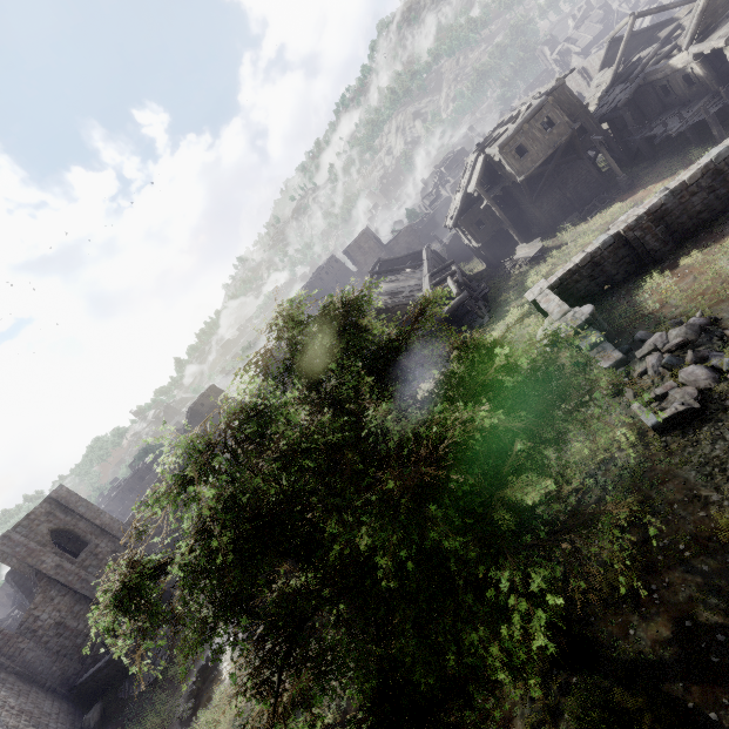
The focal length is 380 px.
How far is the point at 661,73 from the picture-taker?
25.8 meters

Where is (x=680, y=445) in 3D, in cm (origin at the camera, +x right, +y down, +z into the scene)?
(859, 220, 1033)

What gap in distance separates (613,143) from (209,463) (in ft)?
126

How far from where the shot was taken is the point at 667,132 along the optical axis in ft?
84.1

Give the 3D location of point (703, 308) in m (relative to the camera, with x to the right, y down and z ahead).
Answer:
(12.15, -2.03, 13.54)

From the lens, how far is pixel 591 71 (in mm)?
46410

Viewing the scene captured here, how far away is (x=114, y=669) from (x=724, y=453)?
101 feet

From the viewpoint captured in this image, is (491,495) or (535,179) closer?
(491,495)

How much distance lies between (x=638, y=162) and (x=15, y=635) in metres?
54.9

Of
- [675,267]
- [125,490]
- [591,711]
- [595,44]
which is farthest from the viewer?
[595,44]

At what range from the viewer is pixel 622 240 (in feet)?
59.2

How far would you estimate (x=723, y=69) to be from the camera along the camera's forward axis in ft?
75.6

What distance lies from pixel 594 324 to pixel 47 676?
36275mm

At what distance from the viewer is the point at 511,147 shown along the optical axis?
92.7 ft

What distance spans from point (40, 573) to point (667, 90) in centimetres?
5597

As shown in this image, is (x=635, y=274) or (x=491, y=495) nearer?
(x=491, y=495)

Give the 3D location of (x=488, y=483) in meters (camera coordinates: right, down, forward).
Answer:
(1.59, 1.51, 4.83)

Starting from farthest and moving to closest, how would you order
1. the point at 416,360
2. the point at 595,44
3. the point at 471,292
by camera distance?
the point at 595,44, the point at 471,292, the point at 416,360

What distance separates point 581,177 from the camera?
1205 inches

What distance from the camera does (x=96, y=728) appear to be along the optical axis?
67.4 feet

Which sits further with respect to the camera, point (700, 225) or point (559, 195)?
point (559, 195)

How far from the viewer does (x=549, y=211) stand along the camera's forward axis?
104ft

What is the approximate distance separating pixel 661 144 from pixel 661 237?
59.9 feet
